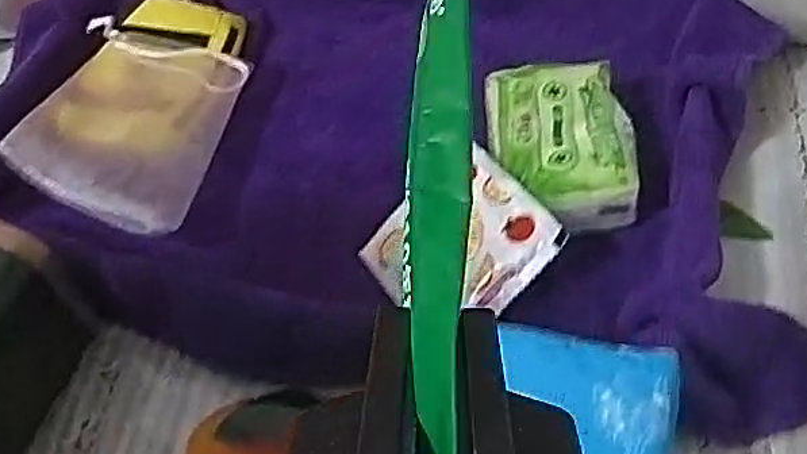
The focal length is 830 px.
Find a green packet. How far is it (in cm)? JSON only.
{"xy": [563, 137], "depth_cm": 32.8}
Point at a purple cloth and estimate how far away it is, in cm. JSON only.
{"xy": [195, 289], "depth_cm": 28.8}
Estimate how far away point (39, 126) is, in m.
0.335
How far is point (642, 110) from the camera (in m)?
0.357
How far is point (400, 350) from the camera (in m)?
0.106
